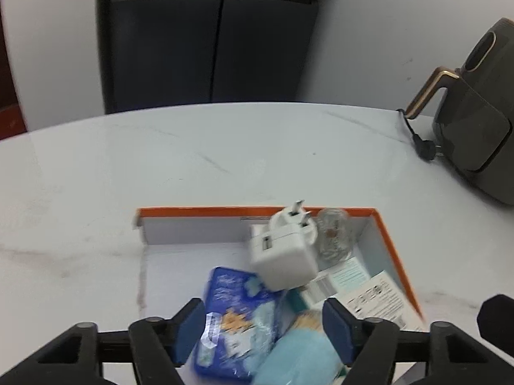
> What's nearer the camera in this picture, the white charger block @ 283,260 or the orange-rimmed box @ 187,241? Answer in a sentence.
Of the orange-rimmed box @ 187,241 and the white charger block @ 283,260, the one nearer the lens is the white charger block.
> For my lab report, what is the width of the white charger block @ 283,260? Answer in a sentence.
To fit around the white charger block @ 283,260, the fingers should spread 45 mm.
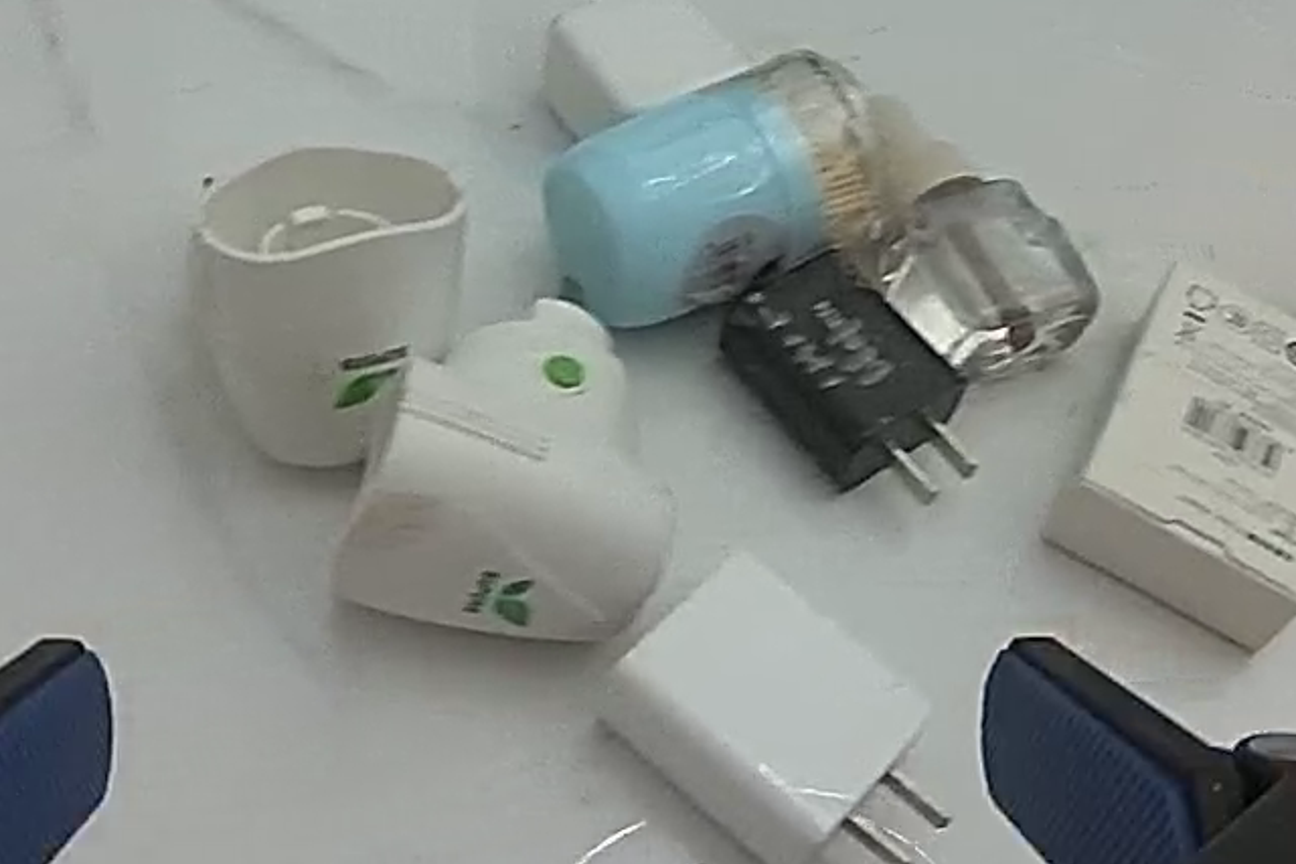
> For my lab report, what is the width of the white cup @ 329,253? Answer in a sentence.
To fit around the white cup @ 329,253, the fingers should spread 50 mm.
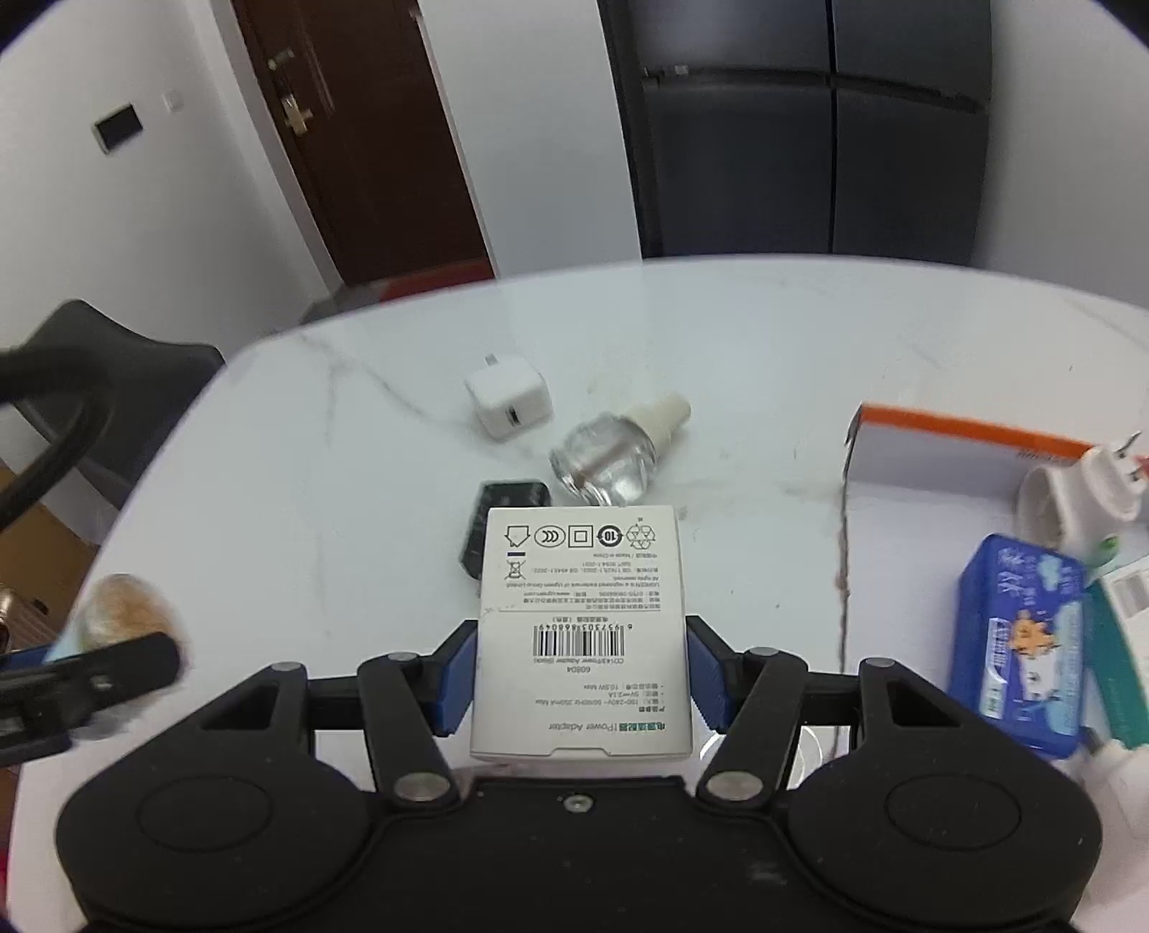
> For my lab report, what is the width of the white power adapter box @ 580,669? Answer in a sentence.
To fit around the white power adapter box @ 580,669, the fingers should spread 51 mm.
